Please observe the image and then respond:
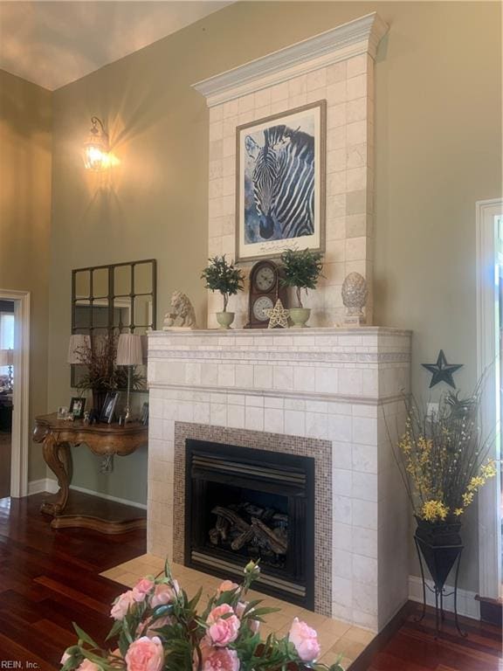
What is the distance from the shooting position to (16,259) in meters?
4.83

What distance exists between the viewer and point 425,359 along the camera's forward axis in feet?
9.54

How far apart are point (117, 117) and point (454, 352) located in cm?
372

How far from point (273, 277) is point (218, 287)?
0.39 m

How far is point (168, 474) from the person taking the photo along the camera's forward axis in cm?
345

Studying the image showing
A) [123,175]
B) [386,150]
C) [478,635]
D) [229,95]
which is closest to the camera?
[478,635]

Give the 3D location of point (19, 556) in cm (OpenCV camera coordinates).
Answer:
(-166, 158, 343)

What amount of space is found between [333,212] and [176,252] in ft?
4.86

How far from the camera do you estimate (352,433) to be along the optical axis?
2699mm

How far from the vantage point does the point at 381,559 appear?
2.62 metres

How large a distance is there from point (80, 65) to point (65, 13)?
770 mm

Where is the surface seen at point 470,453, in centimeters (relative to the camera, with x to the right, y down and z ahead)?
(124, 67, 271)

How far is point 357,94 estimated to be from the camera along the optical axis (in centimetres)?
308

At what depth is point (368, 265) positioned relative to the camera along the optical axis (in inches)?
120

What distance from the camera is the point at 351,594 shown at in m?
2.66

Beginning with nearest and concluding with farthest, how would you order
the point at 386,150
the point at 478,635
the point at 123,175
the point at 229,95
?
the point at 478,635
the point at 386,150
the point at 229,95
the point at 123,175

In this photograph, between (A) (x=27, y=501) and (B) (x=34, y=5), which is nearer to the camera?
(B) (x=34, y=5)

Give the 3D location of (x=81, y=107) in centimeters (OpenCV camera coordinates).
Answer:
(-172, -231, 486)

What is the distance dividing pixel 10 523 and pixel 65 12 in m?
4.27

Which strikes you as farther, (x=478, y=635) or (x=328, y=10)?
(x=328, y=10)

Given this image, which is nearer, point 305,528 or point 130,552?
point 305,528

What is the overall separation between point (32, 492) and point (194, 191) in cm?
345

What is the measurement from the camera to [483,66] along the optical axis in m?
2.75
